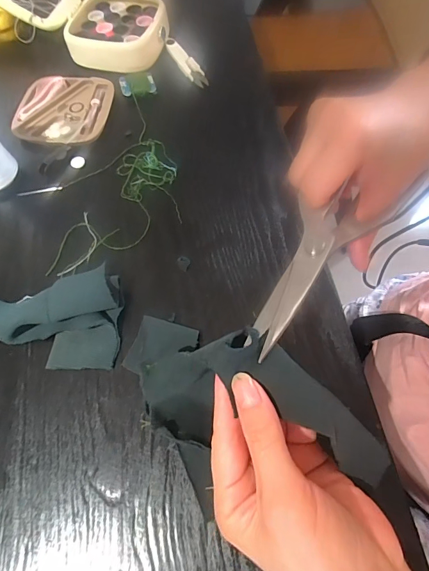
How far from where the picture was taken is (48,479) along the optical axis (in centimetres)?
28.4

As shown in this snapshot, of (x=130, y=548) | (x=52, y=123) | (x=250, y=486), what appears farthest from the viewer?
(x=52, y=123)

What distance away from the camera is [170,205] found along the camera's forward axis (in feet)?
1.206

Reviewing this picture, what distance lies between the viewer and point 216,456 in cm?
20.4

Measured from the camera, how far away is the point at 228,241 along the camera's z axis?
352 millimetres

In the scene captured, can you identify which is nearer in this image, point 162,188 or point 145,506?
point 145,506

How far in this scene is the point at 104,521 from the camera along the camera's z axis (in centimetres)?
27.2

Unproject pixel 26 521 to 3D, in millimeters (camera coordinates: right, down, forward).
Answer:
(-135, 166, 275)

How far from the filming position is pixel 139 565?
0.263 meters

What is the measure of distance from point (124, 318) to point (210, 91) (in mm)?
307

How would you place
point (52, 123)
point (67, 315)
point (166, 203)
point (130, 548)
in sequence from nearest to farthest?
point (130, 548) < point (67, 315) < point (166, 203) < point (52, 123)

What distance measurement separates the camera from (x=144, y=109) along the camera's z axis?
16.67 inches

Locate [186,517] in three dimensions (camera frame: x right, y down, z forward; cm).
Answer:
(-2.0, 16.4, 27.3)

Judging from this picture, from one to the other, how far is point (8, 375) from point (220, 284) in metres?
0.196

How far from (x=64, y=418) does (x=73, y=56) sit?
443 mm

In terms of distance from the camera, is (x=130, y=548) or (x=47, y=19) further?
(x=47, y=19)

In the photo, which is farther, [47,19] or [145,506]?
[47,19]

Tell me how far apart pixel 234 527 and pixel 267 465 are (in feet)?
0.139

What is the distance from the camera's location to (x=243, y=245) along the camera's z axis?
1.147 feet

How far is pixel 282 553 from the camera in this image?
6.88 inches

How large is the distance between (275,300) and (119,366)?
0.158 meters

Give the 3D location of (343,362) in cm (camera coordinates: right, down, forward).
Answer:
(10.9, 6.2, 30.6)

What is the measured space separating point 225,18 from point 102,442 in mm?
1096
